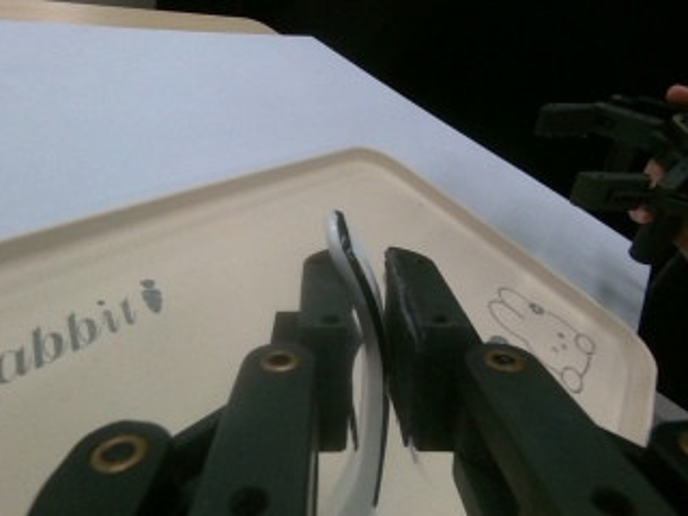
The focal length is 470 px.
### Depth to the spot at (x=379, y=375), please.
approx. 9.1 cm

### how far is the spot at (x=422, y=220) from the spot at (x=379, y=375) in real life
approx. 27.8 cm

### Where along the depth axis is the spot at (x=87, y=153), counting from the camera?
approx. 26.3 cm

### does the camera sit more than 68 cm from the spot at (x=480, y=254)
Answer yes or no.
no

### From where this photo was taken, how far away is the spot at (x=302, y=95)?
approx. 45.5 cm

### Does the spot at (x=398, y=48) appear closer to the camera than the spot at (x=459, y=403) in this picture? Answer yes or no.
no

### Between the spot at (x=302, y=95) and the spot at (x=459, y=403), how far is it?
approx. 42.4 cm

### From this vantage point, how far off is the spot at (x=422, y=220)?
approx. 35.9 cm

